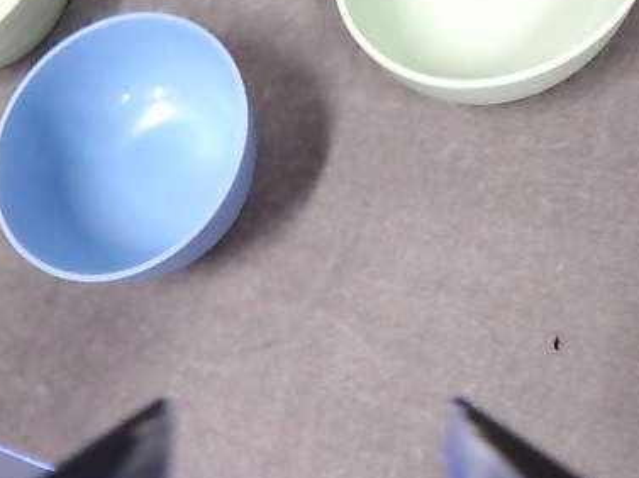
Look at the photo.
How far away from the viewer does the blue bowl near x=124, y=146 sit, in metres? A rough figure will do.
0.43 m
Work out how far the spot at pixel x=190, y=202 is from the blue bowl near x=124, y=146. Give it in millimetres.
56 mm
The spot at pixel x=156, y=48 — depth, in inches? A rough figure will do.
16 in
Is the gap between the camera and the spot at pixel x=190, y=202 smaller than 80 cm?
yes
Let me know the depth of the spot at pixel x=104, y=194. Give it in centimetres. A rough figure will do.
42 cm
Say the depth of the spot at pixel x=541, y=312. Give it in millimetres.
336 mm
